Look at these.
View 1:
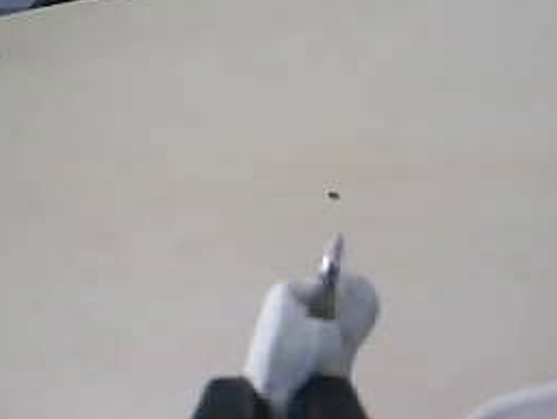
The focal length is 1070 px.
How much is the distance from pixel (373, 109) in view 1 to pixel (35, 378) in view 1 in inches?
10

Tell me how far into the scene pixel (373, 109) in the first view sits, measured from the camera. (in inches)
23

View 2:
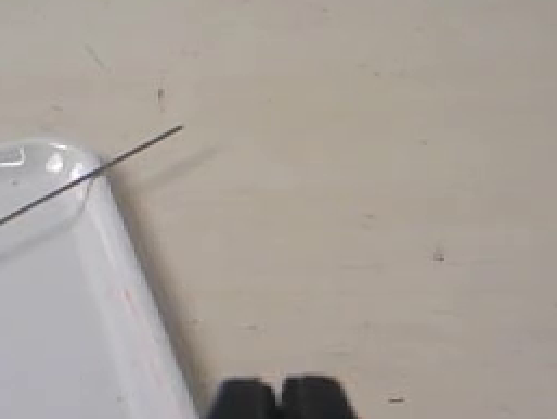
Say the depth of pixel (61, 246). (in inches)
17

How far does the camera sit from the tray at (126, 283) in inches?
16

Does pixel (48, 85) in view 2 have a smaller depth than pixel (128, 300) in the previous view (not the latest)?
yes

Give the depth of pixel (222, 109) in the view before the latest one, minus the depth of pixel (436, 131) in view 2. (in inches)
7

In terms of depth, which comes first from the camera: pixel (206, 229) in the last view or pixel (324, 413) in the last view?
pixel (324, 413) in the last view

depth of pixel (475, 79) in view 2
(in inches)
21

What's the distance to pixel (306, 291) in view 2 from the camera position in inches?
16

